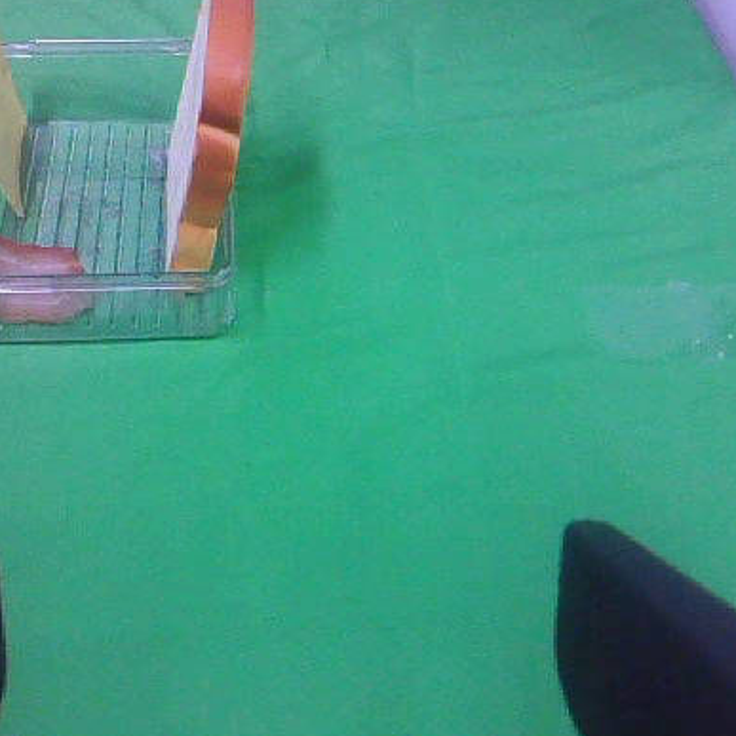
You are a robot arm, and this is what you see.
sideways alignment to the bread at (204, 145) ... left 2 cm
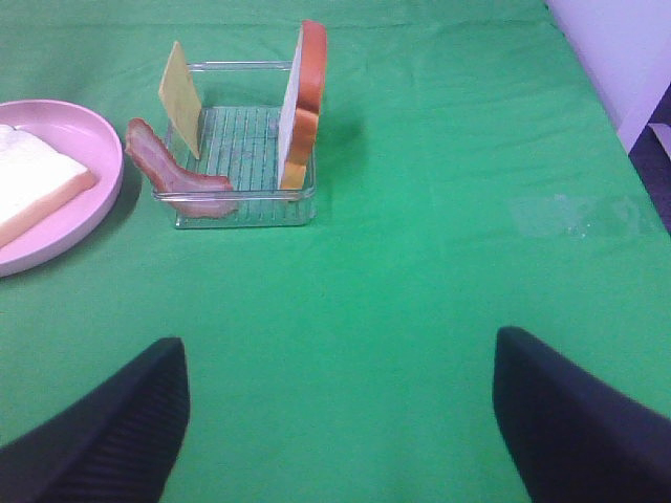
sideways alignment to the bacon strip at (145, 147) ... left 14 cm
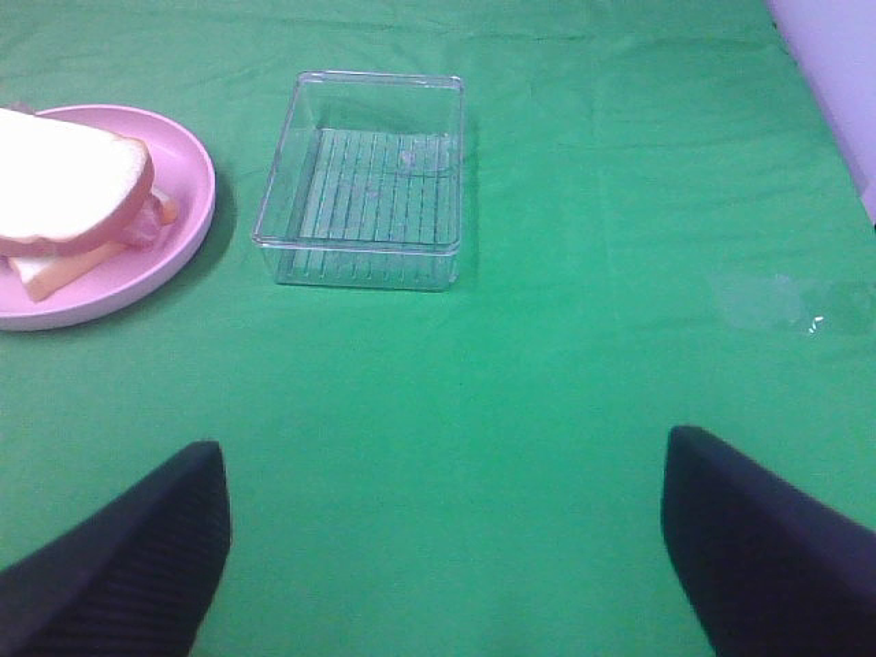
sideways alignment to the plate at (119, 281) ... left 20 cm
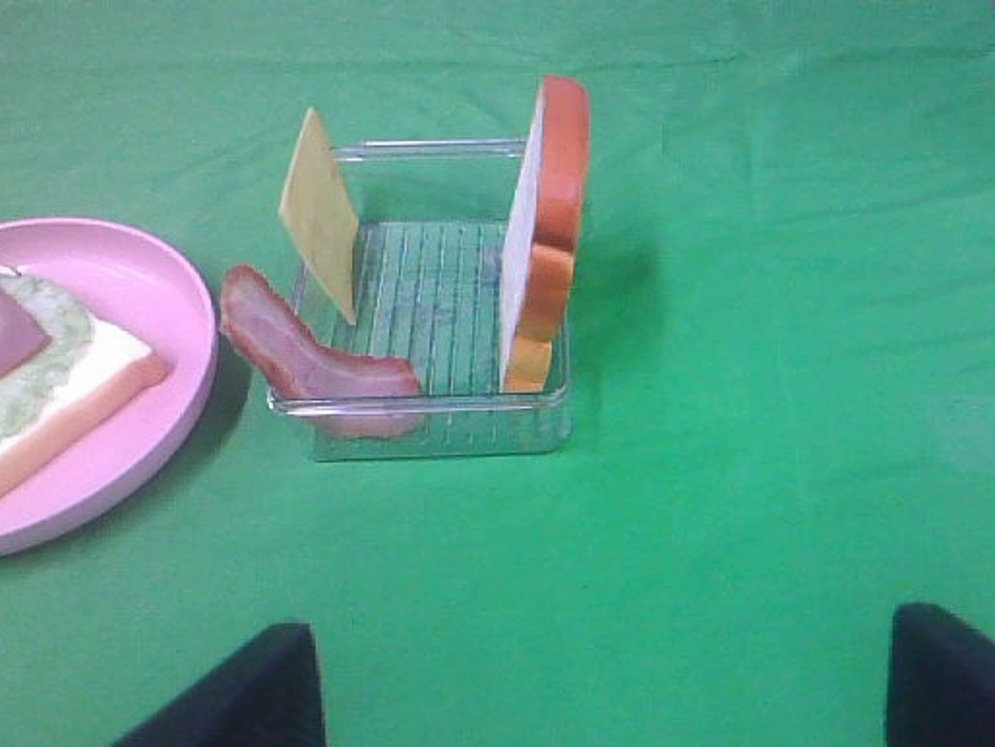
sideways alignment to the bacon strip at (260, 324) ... left 14 cm
